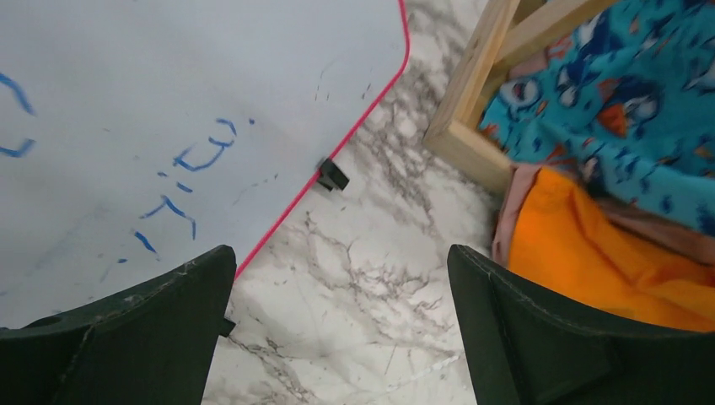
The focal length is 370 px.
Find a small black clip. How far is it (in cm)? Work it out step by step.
Location: (334, 179)
Opposite edges: (319, 166), (342, 189)
Size in the image = √((342 − 319)² + (189 − 166)²) = 33 px
True size ≈ 2.9 cm
Depth = focal length × true size / size in the image = 370 × 2.9 / 33 = 32.5 cm
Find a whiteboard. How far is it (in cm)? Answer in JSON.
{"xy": [182, 103], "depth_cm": 20.9}
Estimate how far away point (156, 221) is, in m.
0.221
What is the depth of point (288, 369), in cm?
32.9
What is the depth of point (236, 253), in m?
0.279
